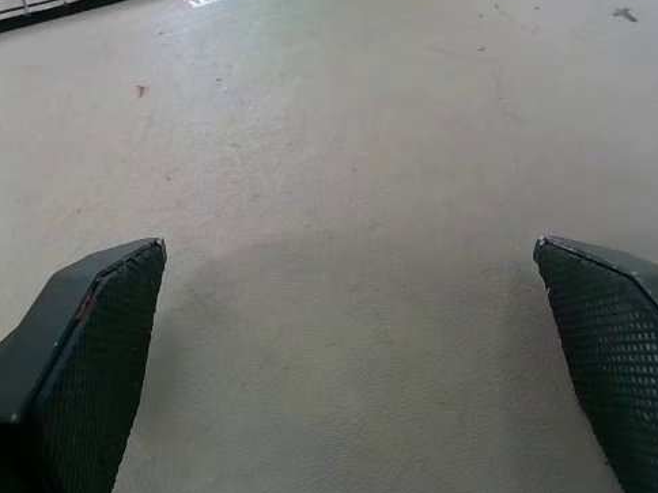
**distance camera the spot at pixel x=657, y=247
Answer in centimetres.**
11.7 centimetres from the camera.

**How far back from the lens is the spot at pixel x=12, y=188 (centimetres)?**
Its depth is about 13.3 centimetres.

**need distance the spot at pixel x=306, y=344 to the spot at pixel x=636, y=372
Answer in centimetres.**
Looks like 5.4 centimetres.

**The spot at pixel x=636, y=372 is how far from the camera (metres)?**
0.073 metres, roughly.

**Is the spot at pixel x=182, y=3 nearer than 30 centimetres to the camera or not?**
Yep.

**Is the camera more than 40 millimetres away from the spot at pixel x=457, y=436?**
Yep.

